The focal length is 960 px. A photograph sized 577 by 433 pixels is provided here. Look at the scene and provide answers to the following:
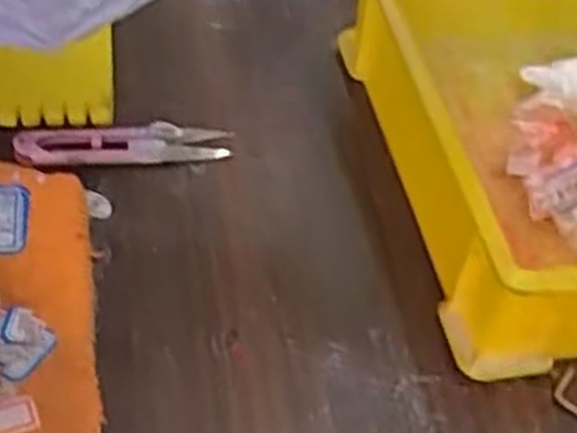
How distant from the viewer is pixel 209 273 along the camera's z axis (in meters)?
0.439

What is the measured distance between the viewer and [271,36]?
0.549m

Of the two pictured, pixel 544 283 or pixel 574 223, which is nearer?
pixel 544 283

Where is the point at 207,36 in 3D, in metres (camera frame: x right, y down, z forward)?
(-0.045, -0.099, 0.538)

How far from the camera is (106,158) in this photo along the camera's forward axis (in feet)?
1.537

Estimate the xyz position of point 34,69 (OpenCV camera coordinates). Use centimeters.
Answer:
(-12.3, -7.1, 47.1)

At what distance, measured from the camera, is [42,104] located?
473 mm

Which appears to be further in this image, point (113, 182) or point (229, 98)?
point (229, 98)

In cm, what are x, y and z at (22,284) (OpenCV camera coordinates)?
(-11.2, 2.9, 40.4)

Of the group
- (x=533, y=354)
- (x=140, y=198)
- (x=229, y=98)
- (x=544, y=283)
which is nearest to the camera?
(x=544, y=283)

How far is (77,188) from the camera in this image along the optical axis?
445 millimetres

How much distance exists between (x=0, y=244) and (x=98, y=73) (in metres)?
0.111

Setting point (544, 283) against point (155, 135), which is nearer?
point (544, 283)

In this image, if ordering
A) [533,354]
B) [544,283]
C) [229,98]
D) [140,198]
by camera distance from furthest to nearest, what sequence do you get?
[229,98] > [140,198] > [533,354] > [544,283]

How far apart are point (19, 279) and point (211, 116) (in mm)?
141

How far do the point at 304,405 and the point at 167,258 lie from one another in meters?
0.097

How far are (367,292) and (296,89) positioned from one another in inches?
5.22

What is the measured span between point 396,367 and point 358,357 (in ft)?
0.056

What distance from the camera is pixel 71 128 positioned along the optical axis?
478 millimetres

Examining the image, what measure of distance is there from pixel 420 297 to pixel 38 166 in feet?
0.620

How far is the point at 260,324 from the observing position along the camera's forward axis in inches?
16.55

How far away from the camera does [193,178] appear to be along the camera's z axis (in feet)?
1.562

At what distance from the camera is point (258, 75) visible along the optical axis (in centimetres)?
52.4
